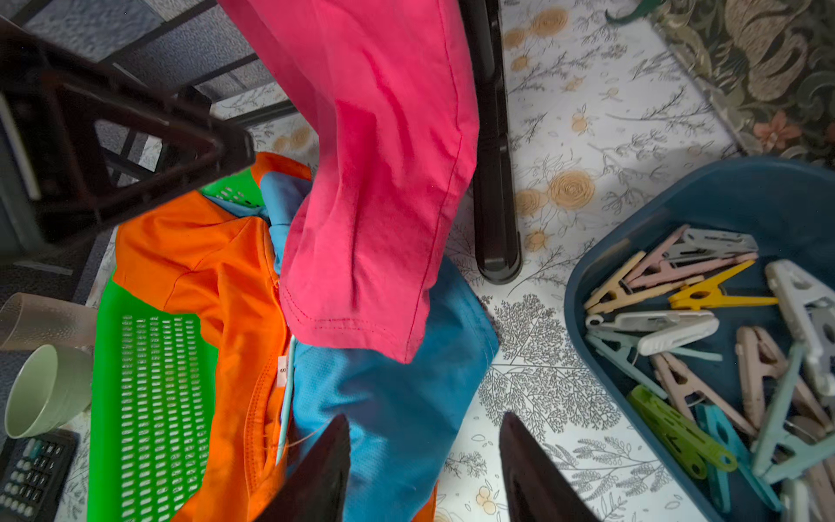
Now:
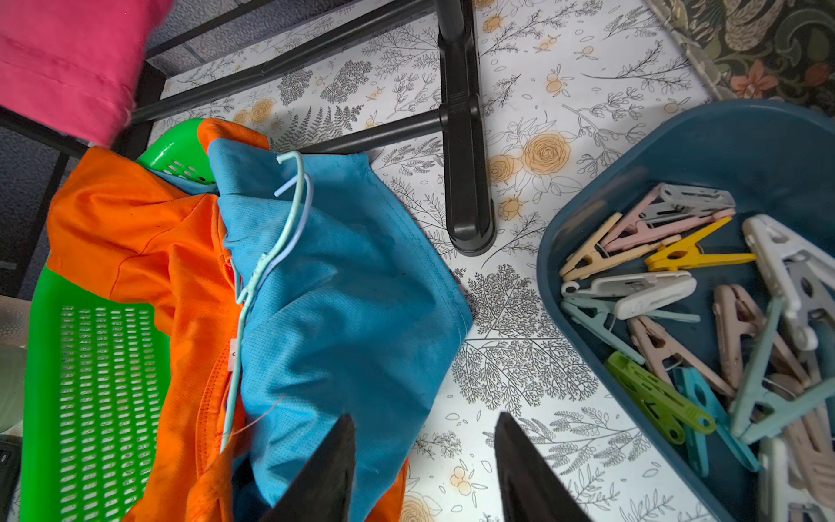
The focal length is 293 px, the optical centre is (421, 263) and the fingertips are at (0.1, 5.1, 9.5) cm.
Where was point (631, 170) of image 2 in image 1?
[656, 211]
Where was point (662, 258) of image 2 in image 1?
[684, 297]
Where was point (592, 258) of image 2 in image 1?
[616, 293]
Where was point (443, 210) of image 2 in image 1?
[471, 239]
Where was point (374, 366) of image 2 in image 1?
[408, 388]
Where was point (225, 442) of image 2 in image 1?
[280, 453]
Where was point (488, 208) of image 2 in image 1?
[515, 240]
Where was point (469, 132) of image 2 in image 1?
[498, 169]
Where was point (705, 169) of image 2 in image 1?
[728, 213]
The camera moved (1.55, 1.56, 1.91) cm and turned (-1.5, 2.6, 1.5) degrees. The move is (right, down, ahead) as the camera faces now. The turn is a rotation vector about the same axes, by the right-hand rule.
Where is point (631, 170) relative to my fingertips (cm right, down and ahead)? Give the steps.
Match in image 1: (656, 211)
Lens distortion: small, but non-square pixels can throw off triangulation
Depth by eye ~ 18.7 cm
Right of the camera ~ 13.4 cm
Down from the camera ~ -5.5 cm
Offset = (right, down, depth) - fingertips = (13.4, -5.5, 18.7) - (0.1, 5.1, 9.5) = (13.3, -10.6, 9.2) cm
Would the fingertips close on that exact spot? no
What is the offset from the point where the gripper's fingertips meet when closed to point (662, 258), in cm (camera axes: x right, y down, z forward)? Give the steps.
Match in image 1: (684, 297)
Lens distortion: small, but non-square pixels can throw off triangulation
Depth by eye ~ 20.4 cm
Right of the camera = (x - centre x) * depth / focal length = (662 - 421) * 20.4 / 293 = 16.8 cm
Down from the camera = (y - centre y) * depth / focal length = (258 - 263) * 20.4 / 293 = -0.3 cm
Offset = (right, down, depth) - fingertips = (16.8, -0.3, 20.4) - (0.1, 5.1, 9.5) = (16.7, -5.4, 10.9) cm
Would the fingertips close on that exact spot? no
